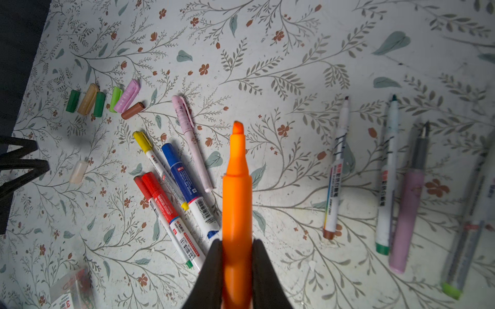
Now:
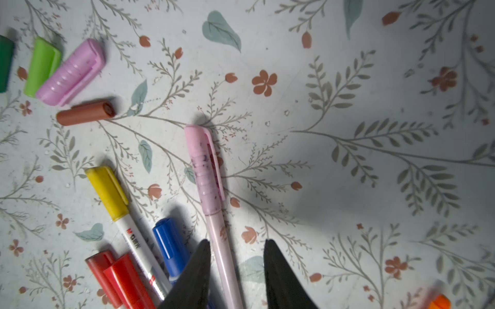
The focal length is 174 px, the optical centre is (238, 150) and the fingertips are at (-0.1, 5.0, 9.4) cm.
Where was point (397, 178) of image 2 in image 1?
[271, 85]
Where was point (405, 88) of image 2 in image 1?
[263, 46]
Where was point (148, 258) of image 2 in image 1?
[161, 167]
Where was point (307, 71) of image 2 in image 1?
[221, 56]
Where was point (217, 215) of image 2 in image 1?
[189, 132]
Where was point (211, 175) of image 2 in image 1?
[185, 115]
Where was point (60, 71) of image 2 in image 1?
[123, 96]
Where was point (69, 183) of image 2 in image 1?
[126, 148]
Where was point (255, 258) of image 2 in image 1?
[213, 153]
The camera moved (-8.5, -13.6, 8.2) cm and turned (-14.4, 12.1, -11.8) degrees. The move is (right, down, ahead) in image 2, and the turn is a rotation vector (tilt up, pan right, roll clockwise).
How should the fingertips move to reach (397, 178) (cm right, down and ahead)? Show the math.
Match in image 1: (271, 85)
Lens distortion: small
Without the rotation = (271, 85) rotated by (14.4, -12.1, 11.8) degrees = (254, 37)
Parallax in x = 254 - 397 = -143 px
Pixels from centre = 254 - 238 = 16 px
Depth = (focal length * move right - pixels from centre * move ahead) / parallax = (174 * (-8.5) - 16 * 8.2) / (-143) = (-1479 - 131.2) / (-143) = -1610.2 / (-143) = 11.3 cm
Right of the camera = (x - centre x) * depth / focal length = (397 - 238) * 11.3 / 174 = 10.3 cm
Down from the camera = (y - centre y) * depth / focal length = (178 - 150) * 11.3 / 174 = 1.8 cm
From the fingertips = (right, down, depth) - fingertips = (10.3, 1.8, 11.3) - (-0.1, 5.0, 9.4) = (10.4, -3.2, 1.9) cm
Between the fingers? no
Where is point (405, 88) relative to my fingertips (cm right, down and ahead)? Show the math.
Match in image 1: (263, 46)
Lens distortion: small
Without the rotation = (263, 46) rotated by (14.4, -12.1, 11.8) degrees = (257, -16)
Parallax in x = 257 - 405 = -148 px
Pixels from centre = 257 - 238 = 19 px
Depth = (focal length * move right - pixels from centre * move ahead) / parallax = (174 * (-8.5) - 19 * 8.2) / (-148) = (-1479 - 155.8) / (-148) = -1634.8 / (-148) = 11.0 cm
Right of the camera: about 10.6 cm
Down from the camera: about -3.8 cm
From the fingertips = (right, down, depth) - fingertips = (10.6, -3.8, 11.0) - (-0.1, 5.0, 9.4) = (10.7, -8.8, 1.6) cm
Between the fingers? no
